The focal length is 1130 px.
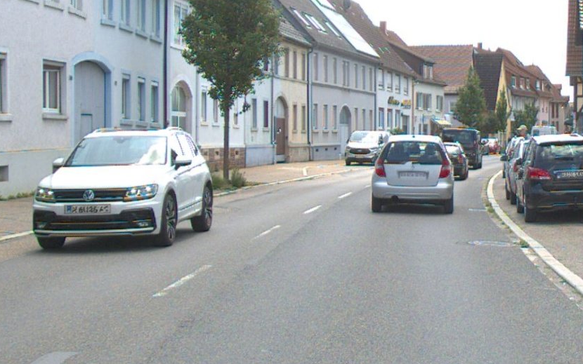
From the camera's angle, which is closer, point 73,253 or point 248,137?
point 73,253

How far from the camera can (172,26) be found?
42237 mm

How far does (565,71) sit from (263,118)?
21.9m

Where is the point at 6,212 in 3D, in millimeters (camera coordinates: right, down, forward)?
(-5831, 582, 24418)

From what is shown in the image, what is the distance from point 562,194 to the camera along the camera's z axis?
20107 millimetres

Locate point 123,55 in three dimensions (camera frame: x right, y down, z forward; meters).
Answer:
(-5.24, -3.84, 36.59)

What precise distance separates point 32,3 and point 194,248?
15.0m

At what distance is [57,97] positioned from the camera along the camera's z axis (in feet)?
104

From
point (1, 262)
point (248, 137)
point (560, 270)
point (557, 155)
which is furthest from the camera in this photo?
point (248, 137)

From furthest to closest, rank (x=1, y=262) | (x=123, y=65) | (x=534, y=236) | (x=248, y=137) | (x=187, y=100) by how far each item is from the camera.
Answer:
(x=248, y=137) → (x=187, y=100) → (x=123, y=65) → (x=534, y=236) → (x=1, y=262)

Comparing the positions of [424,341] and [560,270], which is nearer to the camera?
[424,341]

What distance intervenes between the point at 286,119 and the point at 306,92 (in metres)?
5.07

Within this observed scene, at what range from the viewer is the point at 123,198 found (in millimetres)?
16445

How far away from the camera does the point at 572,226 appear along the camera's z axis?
767 inches

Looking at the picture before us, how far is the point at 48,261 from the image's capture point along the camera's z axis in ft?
48.9

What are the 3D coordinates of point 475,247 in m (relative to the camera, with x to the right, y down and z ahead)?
(2.61, 0.89, 15.96)

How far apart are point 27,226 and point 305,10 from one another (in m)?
56.1

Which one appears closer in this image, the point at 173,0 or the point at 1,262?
the point at 1,262

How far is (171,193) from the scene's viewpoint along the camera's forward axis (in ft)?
54.6

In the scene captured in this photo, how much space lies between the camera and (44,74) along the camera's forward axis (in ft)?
99.1

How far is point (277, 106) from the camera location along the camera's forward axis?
6283 cm

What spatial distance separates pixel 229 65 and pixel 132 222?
2167cm

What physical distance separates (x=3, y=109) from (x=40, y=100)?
1909 mm
